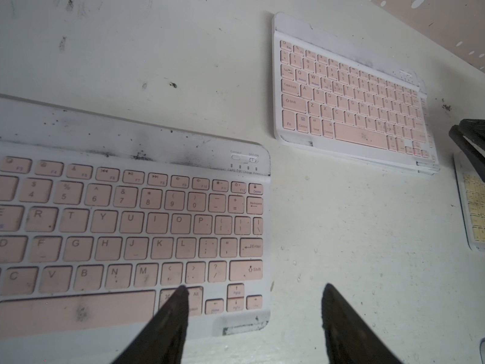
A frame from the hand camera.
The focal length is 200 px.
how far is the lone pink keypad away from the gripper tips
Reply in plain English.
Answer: 10.7 cm in a straight line.
